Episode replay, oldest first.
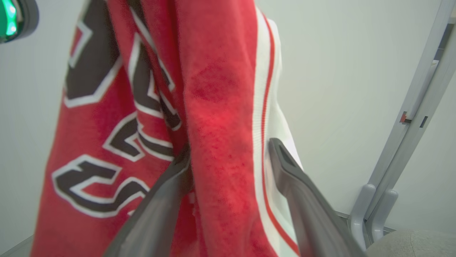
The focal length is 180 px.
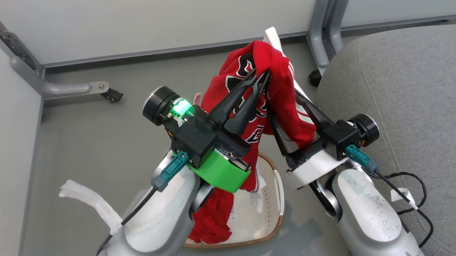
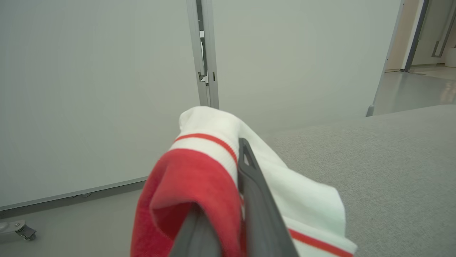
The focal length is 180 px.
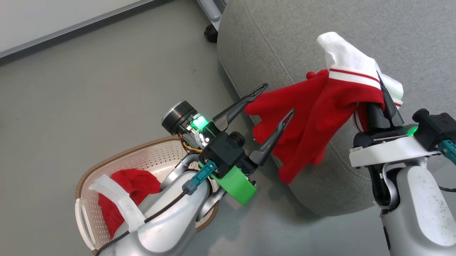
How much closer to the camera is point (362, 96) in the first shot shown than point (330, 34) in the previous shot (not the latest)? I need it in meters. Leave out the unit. 0.241
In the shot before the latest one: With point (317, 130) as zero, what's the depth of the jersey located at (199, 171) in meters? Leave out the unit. -0.414
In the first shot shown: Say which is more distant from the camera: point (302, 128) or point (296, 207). point (302, 128)
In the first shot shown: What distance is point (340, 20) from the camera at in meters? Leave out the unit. 0.477
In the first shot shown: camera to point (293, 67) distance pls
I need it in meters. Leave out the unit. 0.565
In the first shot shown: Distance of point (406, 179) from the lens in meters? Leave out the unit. 0.537
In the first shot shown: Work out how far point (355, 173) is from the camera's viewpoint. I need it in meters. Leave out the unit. 0.595
